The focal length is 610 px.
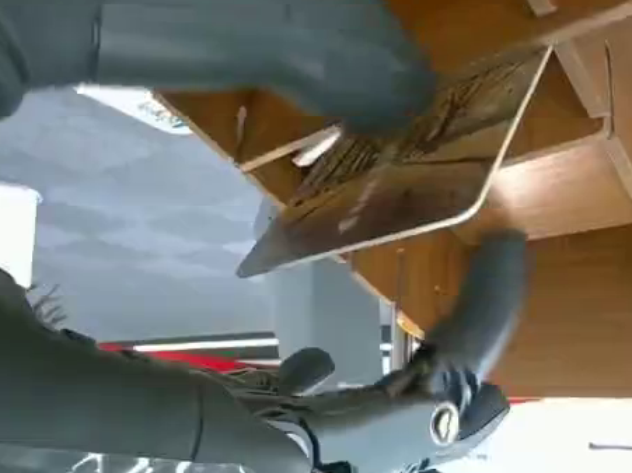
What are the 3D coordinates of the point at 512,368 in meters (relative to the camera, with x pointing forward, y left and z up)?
(0.213, -0.071, -0.048)

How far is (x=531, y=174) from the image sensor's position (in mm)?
194

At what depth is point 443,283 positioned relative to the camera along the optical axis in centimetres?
23.6

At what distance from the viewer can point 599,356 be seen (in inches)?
7.56

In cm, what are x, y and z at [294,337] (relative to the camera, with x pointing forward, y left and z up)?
(118.6, 3.8, -19.8)

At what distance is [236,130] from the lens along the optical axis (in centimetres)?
17.0

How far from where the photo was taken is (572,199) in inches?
7.75

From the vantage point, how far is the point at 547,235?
218mm

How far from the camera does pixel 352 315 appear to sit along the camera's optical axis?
3.936 feet

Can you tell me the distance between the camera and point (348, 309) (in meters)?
1.20

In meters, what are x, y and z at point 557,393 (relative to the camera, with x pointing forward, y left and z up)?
(0.199, -0.083, -0.054)

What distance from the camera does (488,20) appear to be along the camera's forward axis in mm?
111
